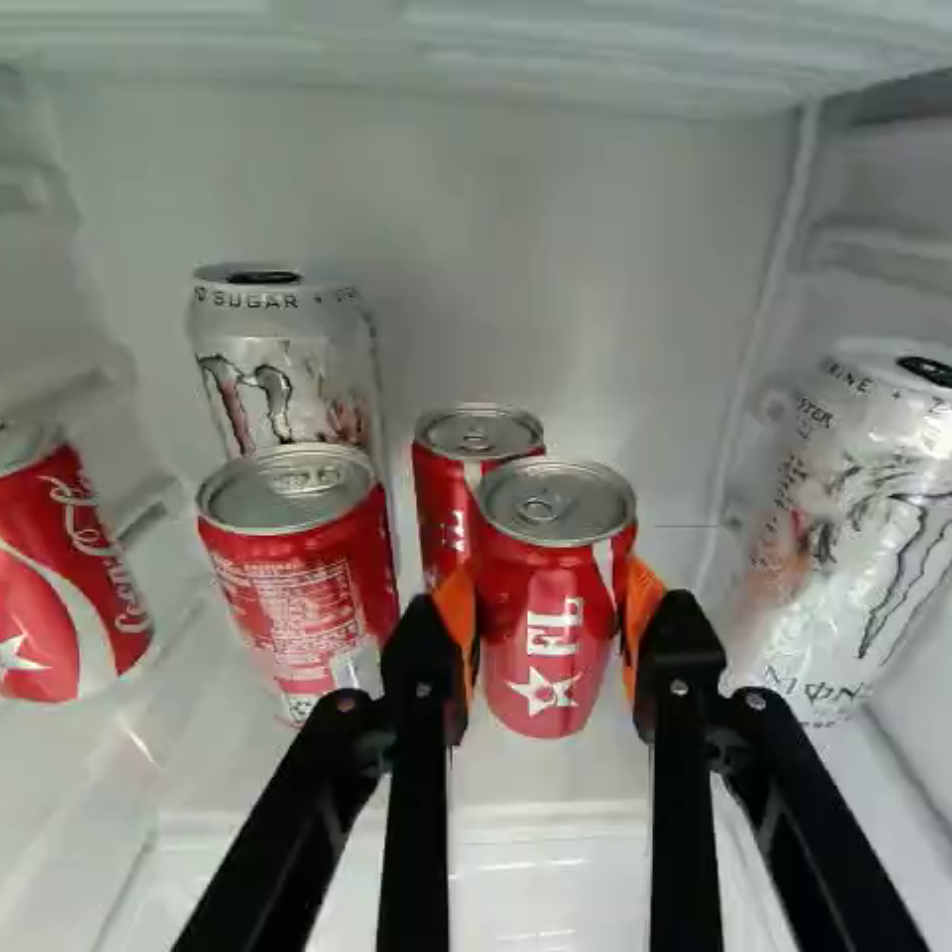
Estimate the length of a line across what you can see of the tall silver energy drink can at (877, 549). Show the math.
True span ≈ 14.0 cm
Opposite edges: (834, 723), (929, 344)
Apparent span = √((929 - 834)² + (723 - 344)²) = 391 px
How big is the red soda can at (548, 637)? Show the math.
True span ≈ 9.7 cm
Opposite edges: (542, 737), (559, 458)
Apparent span = √((559 - 542)² + (737 - 458)²) = 280 px
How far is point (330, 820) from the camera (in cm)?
10.9
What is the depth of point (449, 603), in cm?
14.3
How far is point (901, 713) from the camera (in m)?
0.197
